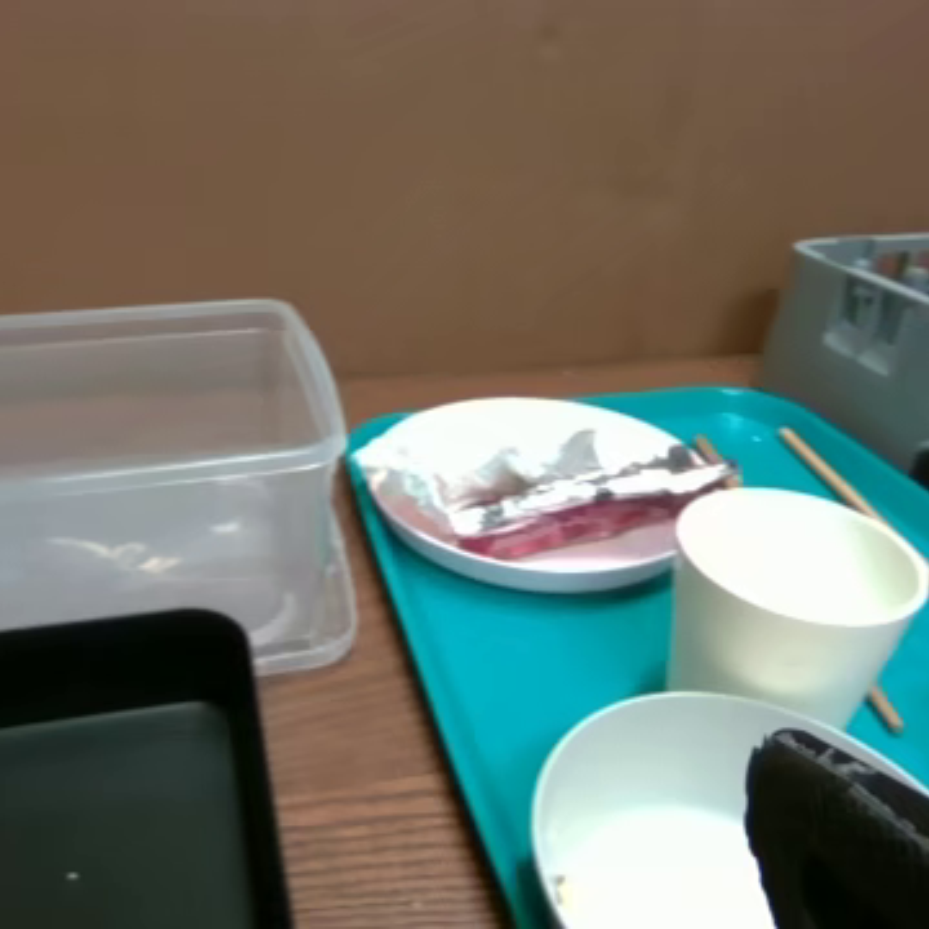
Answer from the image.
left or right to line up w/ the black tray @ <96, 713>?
left
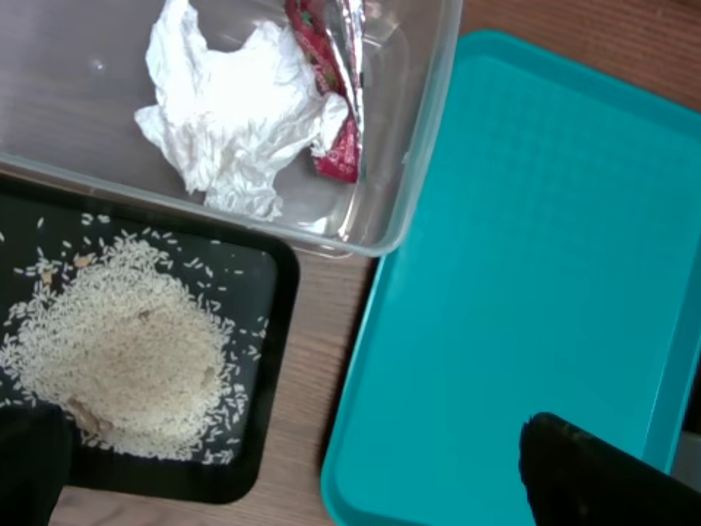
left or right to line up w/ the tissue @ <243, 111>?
left
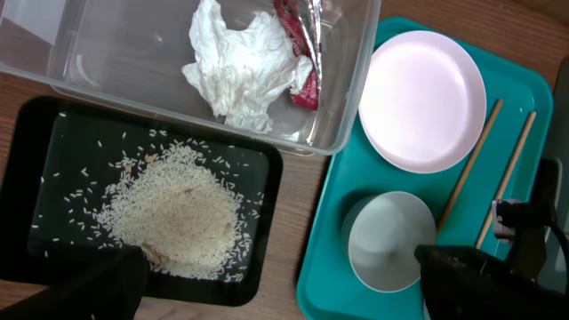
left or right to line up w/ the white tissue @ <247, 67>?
left
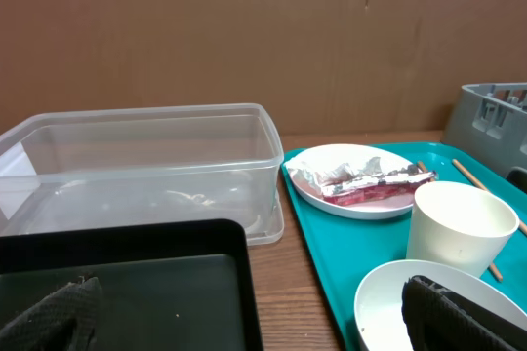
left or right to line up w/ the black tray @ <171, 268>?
left
